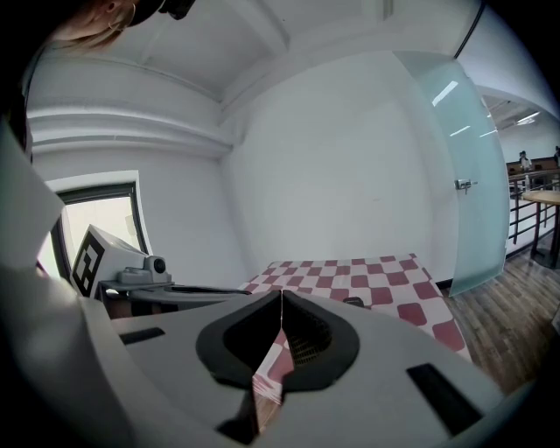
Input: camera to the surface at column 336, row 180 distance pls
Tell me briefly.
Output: The surface at column 336, row 180 sits 107.4 centimeters from the camera.
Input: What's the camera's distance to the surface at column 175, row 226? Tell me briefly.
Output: From the viewpoint of this photo, the surface at column 175, row 226 is 109.1 centimeters away.
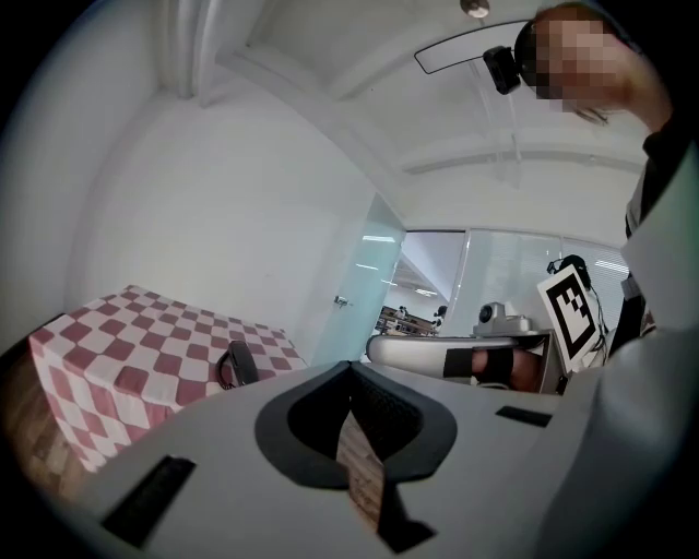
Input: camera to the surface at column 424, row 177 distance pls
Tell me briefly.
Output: The surface at column 424, row 177 sits 241.1 centimeters from the camera.
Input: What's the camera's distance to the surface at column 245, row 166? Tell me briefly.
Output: From the viewpoint of this photo, the surface at column 245, row 166 is 102.1 centimeters away.
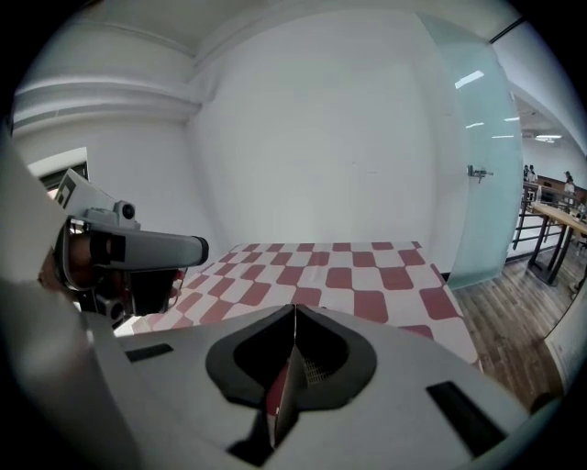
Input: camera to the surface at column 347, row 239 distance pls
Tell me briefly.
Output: The surface at column 347, row 239 sits 106.3 centimeters from the camera.
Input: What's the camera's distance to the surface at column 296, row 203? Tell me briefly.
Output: From the viewpoint of this photo, the surface at column 296, row 203 is 107.9 centimeters away.
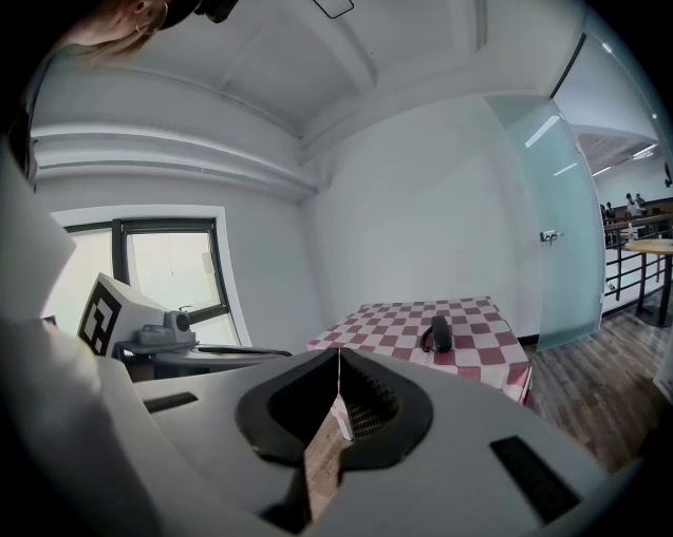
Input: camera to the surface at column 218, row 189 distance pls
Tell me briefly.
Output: The surface at column 218, row 189 sits 115.6 centimeters from the camera.
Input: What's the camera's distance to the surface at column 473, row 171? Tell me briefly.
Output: From the viewpoint of this photo, the surface at column 473, row 171 is 98.5 centimeters away.
